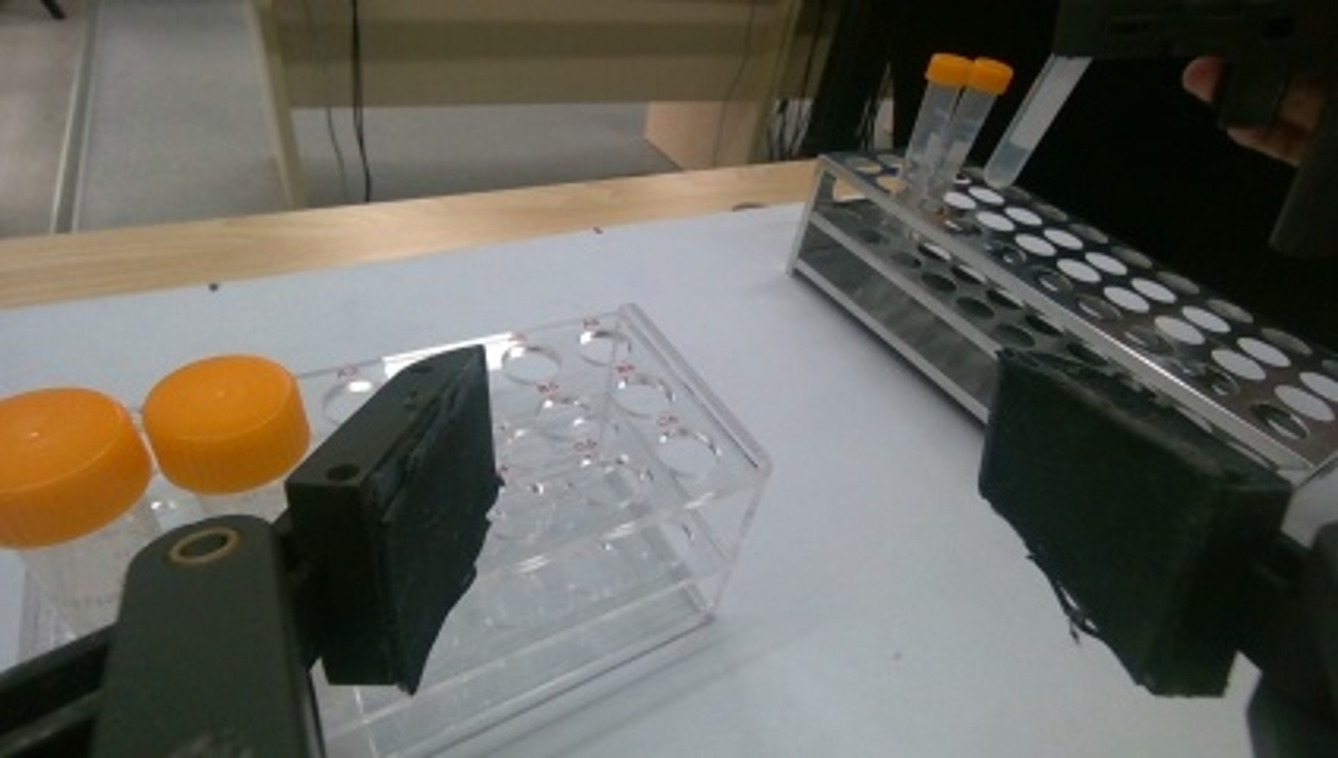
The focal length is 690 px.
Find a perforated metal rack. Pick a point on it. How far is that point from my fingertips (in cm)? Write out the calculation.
Where the fingertips would meet: at (729, 390), depth ≈ 11.2 cm
Perforated metal rack: at (1162, 326), depth ≈ 27.1 cm
Forward = object depth − fingertip depth = 27.1 − 11.2 = 15.9 cm
Right of the fingertips ≈ 18.8 cm
Down from the fingertips ≈ -2.3 cm
Total distance = √(forward² + right² + down²) = √(15.9² + 18.8² + (-2.3)²) = 24.7 cm
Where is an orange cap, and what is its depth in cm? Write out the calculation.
Position in the image: (225, 418)
Opposite edges: (206, 362), (248, 488)
Size in pixels = √((248 − 206)² + (488 − 362)²) = 133 px
True size ≈ 2.1 cm
Distance from the camera = focal length × true size / size in pixels = 690 × 2.1 / 133 = 10.9 cm
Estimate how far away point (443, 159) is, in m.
2.04
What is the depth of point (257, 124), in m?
2.04
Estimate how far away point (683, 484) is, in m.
0.17
